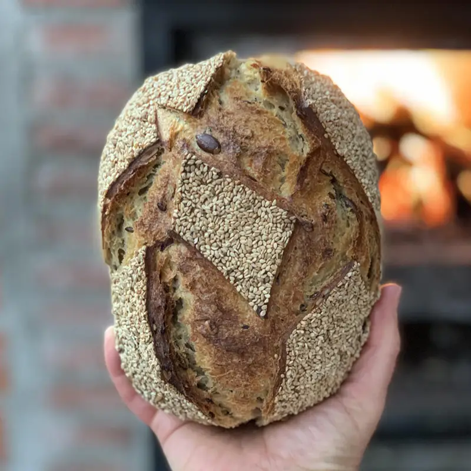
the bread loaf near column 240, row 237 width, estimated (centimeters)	16.9
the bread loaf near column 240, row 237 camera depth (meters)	0.497
